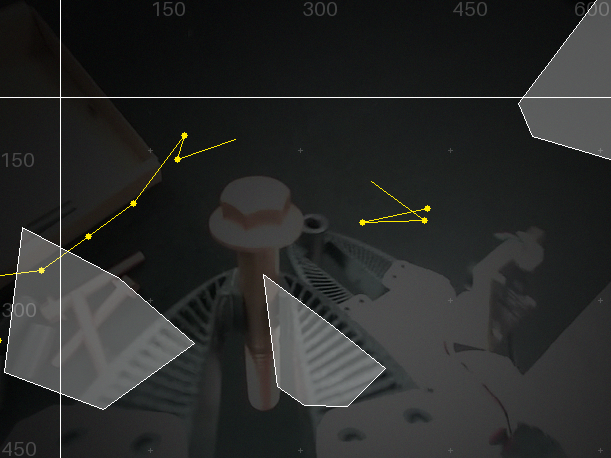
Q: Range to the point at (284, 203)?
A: 4.1 inches.
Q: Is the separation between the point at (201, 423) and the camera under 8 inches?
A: Yes.
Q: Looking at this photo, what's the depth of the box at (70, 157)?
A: 13.7 inches.
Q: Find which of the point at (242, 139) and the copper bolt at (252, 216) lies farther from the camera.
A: The point at (242, 139).
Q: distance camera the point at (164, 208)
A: 14.2 inches.
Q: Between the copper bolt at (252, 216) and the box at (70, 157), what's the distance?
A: 12.0 inches.
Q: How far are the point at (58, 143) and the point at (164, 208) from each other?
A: 3.8 inches.
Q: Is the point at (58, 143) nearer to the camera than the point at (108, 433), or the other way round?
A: The point at (108, 433).
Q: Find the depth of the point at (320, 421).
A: 3.0 inches.
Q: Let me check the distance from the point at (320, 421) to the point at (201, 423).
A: 1.0 inches.
